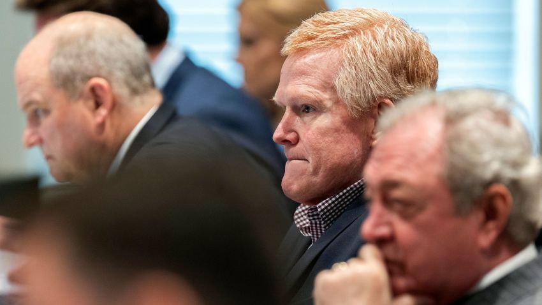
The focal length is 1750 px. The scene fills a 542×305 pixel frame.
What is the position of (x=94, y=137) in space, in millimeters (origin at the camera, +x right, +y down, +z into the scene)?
(-607, -52, 6016)

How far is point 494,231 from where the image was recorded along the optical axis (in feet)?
10.4

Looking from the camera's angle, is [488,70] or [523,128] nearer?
[523,128]

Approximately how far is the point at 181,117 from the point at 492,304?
129 inches

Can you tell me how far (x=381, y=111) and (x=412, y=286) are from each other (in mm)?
1469

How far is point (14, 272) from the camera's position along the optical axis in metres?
2.32

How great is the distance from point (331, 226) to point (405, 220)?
1.54 metres

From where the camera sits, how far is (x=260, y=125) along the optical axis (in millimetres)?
7672

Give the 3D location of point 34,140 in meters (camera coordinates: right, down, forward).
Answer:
(-0.82, -0.04, 6.07)

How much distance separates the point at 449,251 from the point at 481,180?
0.47 ft

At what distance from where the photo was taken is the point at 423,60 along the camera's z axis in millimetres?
4742

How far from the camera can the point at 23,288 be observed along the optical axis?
86.8 inches

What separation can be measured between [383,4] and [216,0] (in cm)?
117

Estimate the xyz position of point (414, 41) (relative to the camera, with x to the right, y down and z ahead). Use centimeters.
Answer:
(39, -30, 472)

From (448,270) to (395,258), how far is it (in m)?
0.15

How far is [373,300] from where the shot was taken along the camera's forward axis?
333 cm

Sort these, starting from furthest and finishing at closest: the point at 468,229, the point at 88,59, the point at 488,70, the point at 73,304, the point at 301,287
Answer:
the point at 488,70
the point at 88,59
the point at 301,287
the point at 468,229
the point at 73,304

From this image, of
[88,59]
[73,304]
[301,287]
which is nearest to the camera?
[73,304]

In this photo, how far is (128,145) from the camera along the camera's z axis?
6.09 m

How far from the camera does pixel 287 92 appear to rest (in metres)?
4.86

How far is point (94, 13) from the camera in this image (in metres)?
6.39

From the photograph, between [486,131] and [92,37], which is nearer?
[486,131]

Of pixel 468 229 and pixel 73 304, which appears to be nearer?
pixel 73 304
